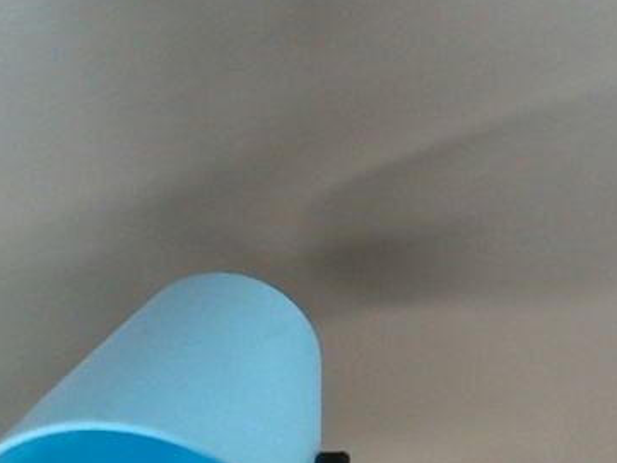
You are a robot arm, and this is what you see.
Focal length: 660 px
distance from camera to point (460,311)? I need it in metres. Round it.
~0.26 m
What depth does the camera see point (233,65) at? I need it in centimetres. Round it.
~22 cm
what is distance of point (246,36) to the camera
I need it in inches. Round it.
~9 in
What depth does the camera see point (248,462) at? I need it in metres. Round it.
~0.12 m
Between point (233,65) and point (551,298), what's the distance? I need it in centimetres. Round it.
~15 cm
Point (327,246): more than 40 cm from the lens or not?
no
